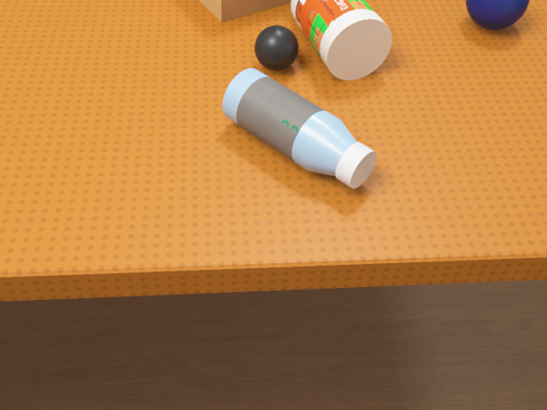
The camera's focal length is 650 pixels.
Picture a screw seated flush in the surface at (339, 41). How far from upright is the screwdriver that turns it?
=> 89°
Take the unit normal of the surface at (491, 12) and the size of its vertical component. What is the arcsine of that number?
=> 1°
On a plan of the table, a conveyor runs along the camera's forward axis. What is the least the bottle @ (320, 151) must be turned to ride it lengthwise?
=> 50°
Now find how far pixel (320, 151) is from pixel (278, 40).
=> 0.132 m
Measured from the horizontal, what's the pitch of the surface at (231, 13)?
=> 90°
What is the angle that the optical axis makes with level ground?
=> 48°
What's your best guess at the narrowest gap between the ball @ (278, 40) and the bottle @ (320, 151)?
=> 0.035 m
